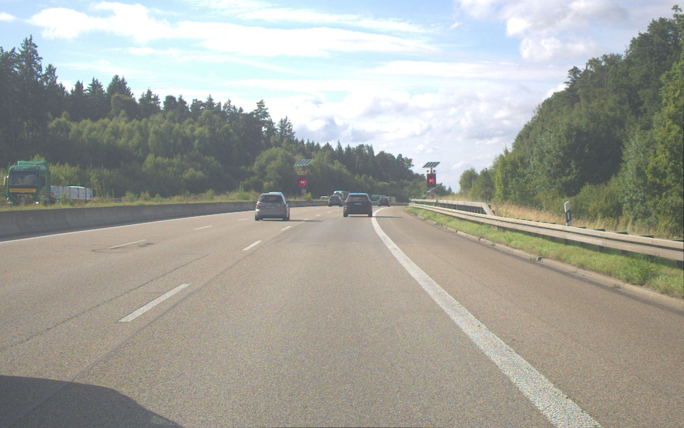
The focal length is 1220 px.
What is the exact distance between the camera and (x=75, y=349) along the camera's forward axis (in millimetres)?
11532

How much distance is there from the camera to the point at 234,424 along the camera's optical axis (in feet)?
26.0

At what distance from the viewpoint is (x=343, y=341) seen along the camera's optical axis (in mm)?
12407

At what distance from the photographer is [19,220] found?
132 feet

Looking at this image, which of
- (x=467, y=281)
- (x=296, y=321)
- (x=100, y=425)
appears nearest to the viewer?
(x=100, y=425)

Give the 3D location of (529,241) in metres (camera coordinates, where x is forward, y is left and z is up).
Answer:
(33.62, -5.22, -0.88)

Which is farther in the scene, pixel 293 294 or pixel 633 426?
pixel 293 294

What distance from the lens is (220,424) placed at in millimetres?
7910

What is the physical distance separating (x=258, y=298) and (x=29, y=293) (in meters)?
3.34

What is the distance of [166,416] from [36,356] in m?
3.27

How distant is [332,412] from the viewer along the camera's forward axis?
8.42 meters

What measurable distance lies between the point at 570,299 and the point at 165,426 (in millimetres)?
10991

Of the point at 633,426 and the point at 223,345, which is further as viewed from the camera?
the point at 223,345

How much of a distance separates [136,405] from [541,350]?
4.64m

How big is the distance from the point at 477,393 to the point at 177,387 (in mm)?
2287

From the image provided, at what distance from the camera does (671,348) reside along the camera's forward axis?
12089mm

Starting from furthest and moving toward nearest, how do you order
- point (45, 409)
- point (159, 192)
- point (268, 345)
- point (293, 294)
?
1. point (159, 192)
2. point (293, 294)
3. point (268, 345)
4. point (45, 409)

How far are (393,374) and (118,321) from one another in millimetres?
4811

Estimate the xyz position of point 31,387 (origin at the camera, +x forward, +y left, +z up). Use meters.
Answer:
(9.31, 2.35, -1.34)

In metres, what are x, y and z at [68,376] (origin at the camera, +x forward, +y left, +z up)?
(9.90, 2.20, -1.34)

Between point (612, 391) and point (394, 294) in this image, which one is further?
point (394, 294)

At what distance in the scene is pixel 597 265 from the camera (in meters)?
24.1

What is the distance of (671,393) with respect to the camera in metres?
9.26
